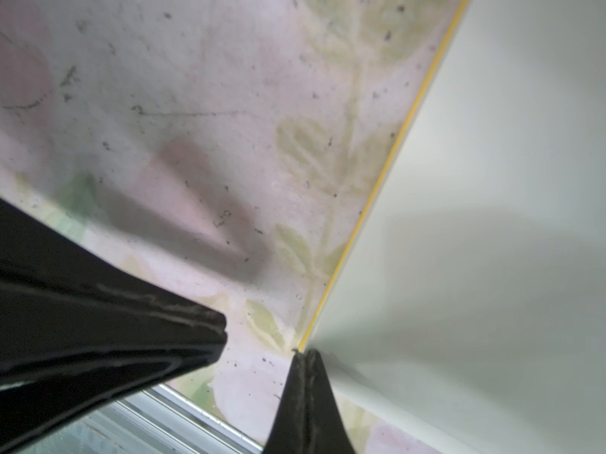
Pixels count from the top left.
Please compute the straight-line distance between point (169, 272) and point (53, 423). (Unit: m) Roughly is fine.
0.06
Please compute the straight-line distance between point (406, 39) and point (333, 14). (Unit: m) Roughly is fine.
0.02
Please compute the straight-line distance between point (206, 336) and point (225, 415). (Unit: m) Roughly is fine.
0.10
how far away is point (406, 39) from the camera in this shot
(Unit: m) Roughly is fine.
0.06
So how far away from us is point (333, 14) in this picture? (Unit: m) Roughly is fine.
0.06
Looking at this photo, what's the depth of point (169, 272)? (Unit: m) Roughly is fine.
0.12
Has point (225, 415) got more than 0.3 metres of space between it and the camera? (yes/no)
No.
